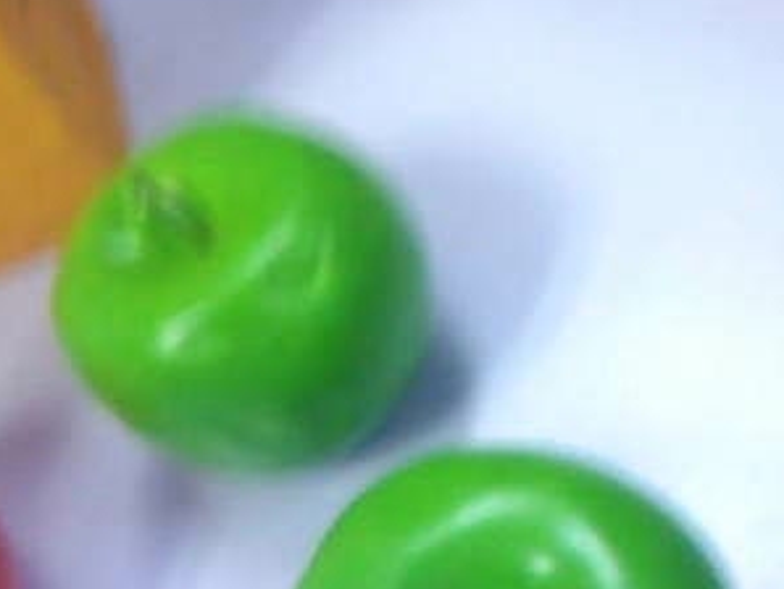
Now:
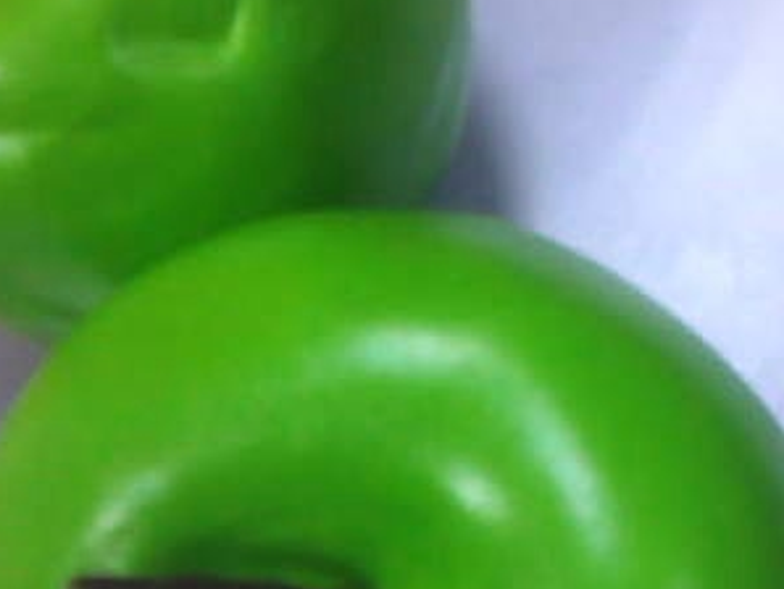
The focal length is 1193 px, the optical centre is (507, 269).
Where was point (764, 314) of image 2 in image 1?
[612, 411]
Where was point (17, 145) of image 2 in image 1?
[216, 347]
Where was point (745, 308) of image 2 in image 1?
[602, 410]
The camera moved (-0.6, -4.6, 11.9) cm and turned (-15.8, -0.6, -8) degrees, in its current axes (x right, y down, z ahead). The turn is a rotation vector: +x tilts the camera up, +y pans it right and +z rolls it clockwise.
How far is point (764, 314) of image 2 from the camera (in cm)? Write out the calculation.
In image 1: (612, 411)
Lens distortion: small
With the camera's turn undone = (612, 411) rotated by (15.8, 0.6, 8) degrees = (627, 95)
Disparity in y = 95 - 314 = -219 px
Pixels from centre = 95 - 269 = -174 px
Depth = (focal length * move down - pixels from centre * move ahead) / disparity = (1193 * (-4.6) - (-174) * 11.9) / (-219) = (-5487.8 - (-2070.6)) / (-219) = -3417.2 / (-219) = 15.6 cm
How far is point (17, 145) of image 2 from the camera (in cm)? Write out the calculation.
In image 1: (216, 347)
Lens distortion: small
With the camera's turn undone = (216, 347) rotated by (15.8, 0.6, 8) degrees = (237, -27)
Disparity in x = 237 - 17 = 220 px
Pixels from centre = 237 - 507 = -270 px
Depth = (focal length * move right - pixels from centre * move ahead) / disparity = (1193 * (-0.6) - (-270) * 11.9) / 220 = (-715.8 - (-3213)) / 220 = 2497.2 / 220 = 11.4 cm
